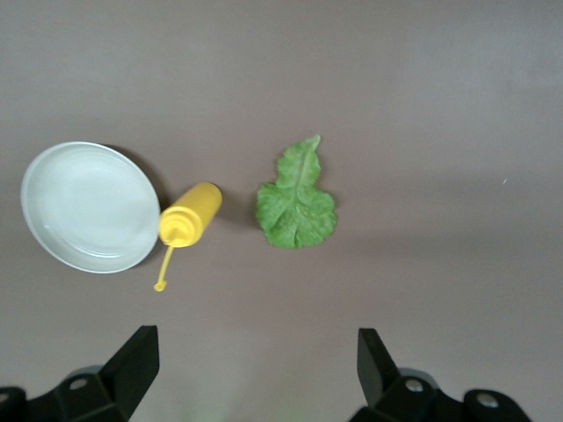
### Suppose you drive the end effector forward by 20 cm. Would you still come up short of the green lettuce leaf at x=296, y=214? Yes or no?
Yes

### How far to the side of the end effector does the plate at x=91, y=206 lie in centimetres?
I need to move sideways to line up with the plate at x=91, y=206, and the move is 27.5 cm left.

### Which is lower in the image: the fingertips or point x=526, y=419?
Point x=526, y=419 is lower in the image.

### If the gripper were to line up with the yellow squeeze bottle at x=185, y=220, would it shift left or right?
In the photo, the yellow squeeze bottle at x=185, y=220 is found to the left of the gripper.

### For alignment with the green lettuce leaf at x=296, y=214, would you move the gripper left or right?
The side of the gripper that the green lettuce leaf at x=296, y=214 is on is the right.

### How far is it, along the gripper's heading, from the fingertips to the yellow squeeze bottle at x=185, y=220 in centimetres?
In the gripper's forward direction, the gap from the tips to the yellow squeeze bottle at x=185, y=220 measures 20.2 cm.

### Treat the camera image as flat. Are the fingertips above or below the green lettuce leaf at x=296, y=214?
In the camera image, the fingertips are below the green lettuce leaf at x=296, y=214.

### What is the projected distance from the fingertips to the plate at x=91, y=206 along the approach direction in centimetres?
Only counting the approach direction, the plate at x=91, y=206 is forward of the fingertip plane by 35.2 cm.

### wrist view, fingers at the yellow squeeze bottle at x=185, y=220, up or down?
In this camera frame, the fingers aim at the yellow squeeze bottle at x=185, y=220 once they move up.

